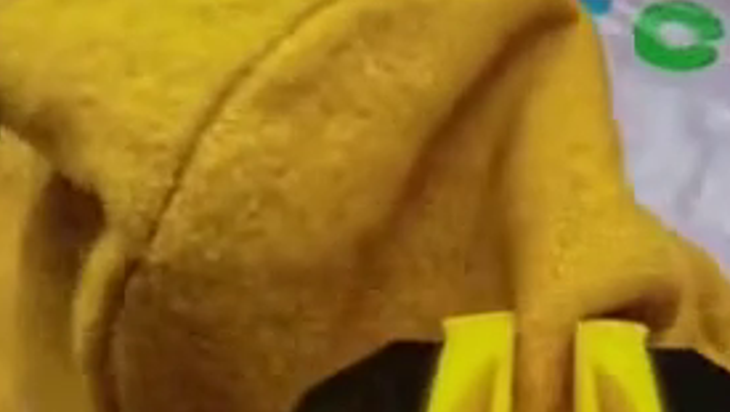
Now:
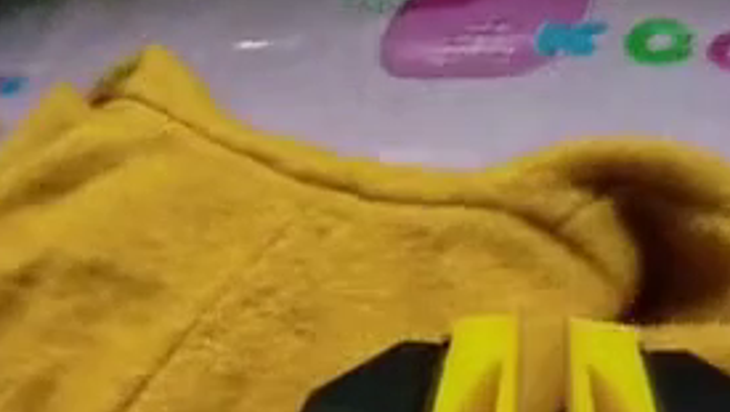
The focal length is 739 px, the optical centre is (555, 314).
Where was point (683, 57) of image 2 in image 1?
[706, 63]
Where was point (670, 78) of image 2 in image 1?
[688, 94]
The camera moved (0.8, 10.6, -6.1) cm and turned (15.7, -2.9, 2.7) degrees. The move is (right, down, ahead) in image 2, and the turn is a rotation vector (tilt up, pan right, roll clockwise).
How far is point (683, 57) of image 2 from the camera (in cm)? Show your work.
In image 1: (706, 63)
Lens distortion: too large to triangulate
Depth by eye ~ 36.3 cm
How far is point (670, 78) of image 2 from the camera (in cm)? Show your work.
In image 1: (688, 94)
Lens distortion: small
Corrected for the turn = (688, 94) rotated by (-15.7, 2.9, -2.7) degrees = (715, 295)
Disparity in y = 295 - 78 = 217 px
Pixels from centre = 295 - 314 = -19 px
Depth = (focal length * move down - pixels from centre * move ahead) / disparity = (739 * 10.6 - (-19) * (-6.1)) / 217 = (7833.4 - 115.9) / 217 = 7717.5 / 217 = 35.6 cm
